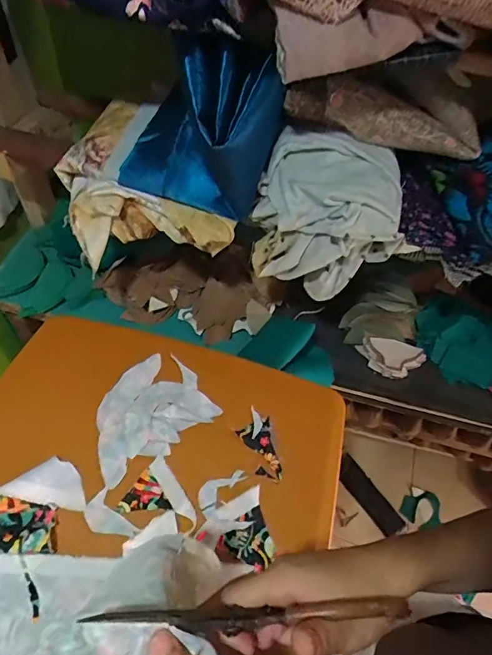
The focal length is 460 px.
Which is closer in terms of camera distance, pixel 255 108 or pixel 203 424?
pixel 255 108

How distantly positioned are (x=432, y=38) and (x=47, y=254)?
0.711 metres

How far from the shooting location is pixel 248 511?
541mm

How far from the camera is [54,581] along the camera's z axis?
48.9 cm

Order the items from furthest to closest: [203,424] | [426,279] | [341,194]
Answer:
1. [426,279]
2. [203,424]
3. [341,194]

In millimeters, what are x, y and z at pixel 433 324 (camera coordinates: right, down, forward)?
(324, -5, 788)

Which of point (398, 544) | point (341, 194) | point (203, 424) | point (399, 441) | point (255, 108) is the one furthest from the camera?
point (399, 441)

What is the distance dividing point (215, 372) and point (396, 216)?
1.066 feet

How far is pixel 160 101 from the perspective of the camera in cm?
63.3

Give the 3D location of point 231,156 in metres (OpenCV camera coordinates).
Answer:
(-0.016, -0.187, 0.498)

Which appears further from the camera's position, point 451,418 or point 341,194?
point 451,418

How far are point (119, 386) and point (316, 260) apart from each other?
1.051 ft

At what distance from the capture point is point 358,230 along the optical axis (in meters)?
0.557

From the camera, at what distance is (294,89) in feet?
1.797

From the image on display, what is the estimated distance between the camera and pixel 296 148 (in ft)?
1.894

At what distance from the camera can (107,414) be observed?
0.610 metres

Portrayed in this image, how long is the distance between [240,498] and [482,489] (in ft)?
3.079

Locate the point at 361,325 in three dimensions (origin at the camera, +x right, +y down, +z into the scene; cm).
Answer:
(20.0, -0.3, 79.4)

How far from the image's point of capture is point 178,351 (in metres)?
0.675

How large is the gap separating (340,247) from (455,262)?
0.152m

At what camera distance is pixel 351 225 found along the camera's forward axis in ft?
1.775

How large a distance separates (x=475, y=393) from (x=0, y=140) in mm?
859

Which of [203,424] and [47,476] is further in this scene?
[203,424]
